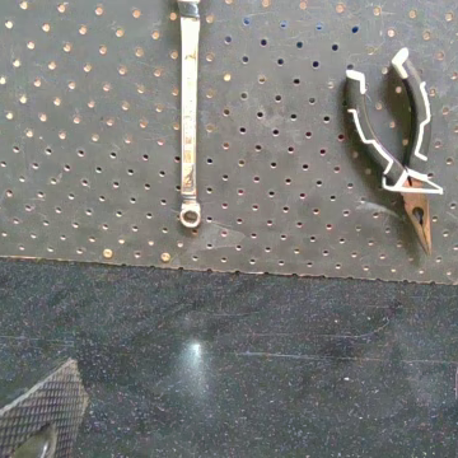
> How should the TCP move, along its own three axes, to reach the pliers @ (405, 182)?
In the end effector's own frame, reaching the pliers @ (405, 182) takes a move of 90 millimeters right, 37 millimeters down and 243 millimeters forward.
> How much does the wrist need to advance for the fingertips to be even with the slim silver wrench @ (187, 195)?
About 246 millimeters along the axis.
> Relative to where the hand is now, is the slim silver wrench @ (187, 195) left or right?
That's left.
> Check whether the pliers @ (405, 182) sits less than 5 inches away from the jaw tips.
No
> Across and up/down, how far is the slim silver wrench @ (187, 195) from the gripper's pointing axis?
The gripper should go 86 millimeters left and 54 millimeters down.
